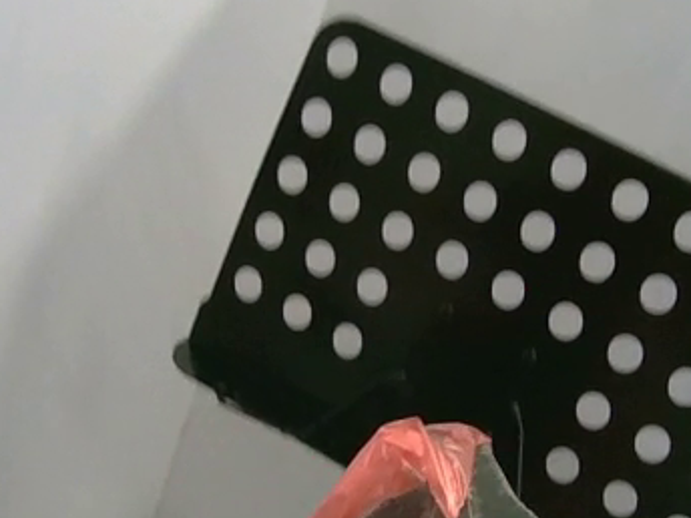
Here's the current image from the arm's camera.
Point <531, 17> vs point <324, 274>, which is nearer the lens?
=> point <324, 274>
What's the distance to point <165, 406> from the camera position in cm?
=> 96 centimeters
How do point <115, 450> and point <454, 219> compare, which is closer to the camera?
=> point <454, 219>
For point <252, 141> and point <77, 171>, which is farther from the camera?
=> point <252, 141>
